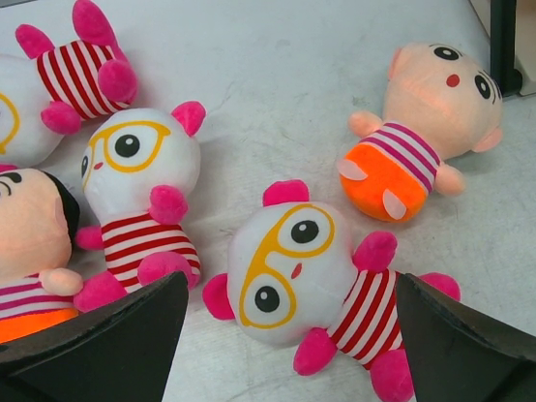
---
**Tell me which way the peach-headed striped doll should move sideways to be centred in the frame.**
left

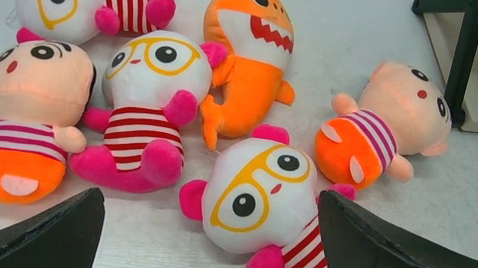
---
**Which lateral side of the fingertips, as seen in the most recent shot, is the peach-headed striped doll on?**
left

